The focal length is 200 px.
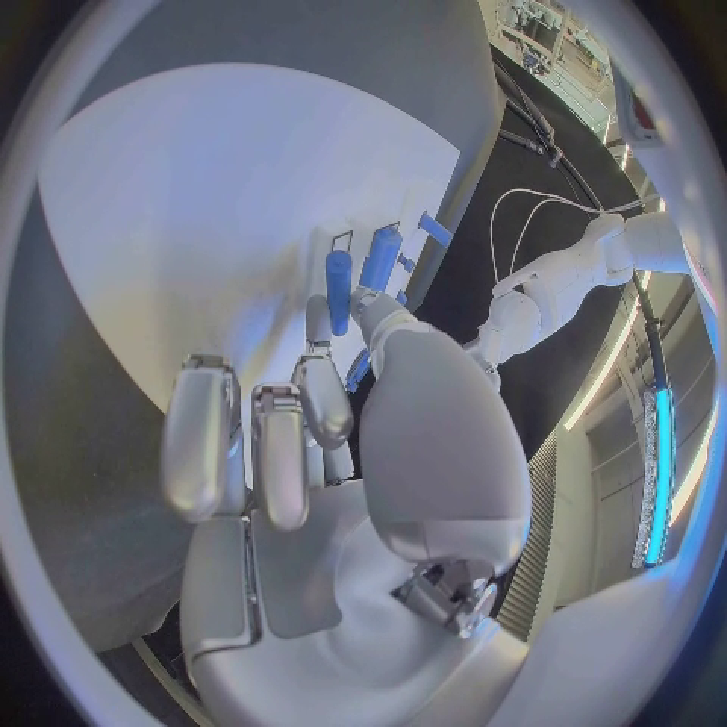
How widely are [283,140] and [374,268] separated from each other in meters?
0.10

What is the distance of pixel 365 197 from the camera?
0.408 ft

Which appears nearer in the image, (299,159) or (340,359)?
(299,159)

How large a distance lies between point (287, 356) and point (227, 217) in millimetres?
105

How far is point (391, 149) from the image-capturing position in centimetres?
11.2

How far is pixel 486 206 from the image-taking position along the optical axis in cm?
52.5

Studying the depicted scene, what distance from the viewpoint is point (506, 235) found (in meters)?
0.53

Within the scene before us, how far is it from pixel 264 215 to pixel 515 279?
1.307ft

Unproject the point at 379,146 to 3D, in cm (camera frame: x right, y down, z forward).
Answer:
(1.5, -11.2, 10.3)

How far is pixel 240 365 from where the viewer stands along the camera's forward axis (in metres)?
0.12

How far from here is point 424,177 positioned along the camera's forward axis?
0.580 feet

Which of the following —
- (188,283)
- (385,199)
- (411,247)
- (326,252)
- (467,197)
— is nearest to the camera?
(188,283)

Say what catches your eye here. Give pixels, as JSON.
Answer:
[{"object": "board", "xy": [180, 226]}]

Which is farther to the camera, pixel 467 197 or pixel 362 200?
pixel 467 197

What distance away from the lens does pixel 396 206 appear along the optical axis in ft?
0.54

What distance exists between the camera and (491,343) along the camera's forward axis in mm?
314

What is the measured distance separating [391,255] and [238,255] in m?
0.10

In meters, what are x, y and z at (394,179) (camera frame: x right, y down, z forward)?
(0.031, -0.118, 0.138)
